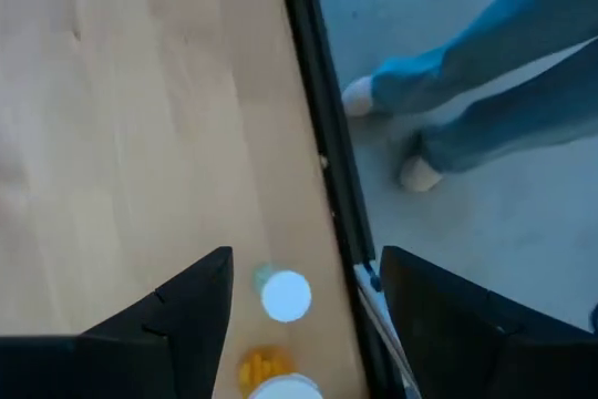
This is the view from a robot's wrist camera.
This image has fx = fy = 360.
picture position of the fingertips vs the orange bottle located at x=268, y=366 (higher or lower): higher
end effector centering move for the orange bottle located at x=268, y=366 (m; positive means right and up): [-0.013, -0.124]
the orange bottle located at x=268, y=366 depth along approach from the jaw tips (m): 0.086
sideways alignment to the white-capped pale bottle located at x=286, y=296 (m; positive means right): -0.003
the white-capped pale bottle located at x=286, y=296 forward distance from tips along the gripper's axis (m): 0.063
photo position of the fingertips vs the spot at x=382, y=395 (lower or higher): higher
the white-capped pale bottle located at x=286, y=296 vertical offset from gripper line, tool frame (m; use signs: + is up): -0.055
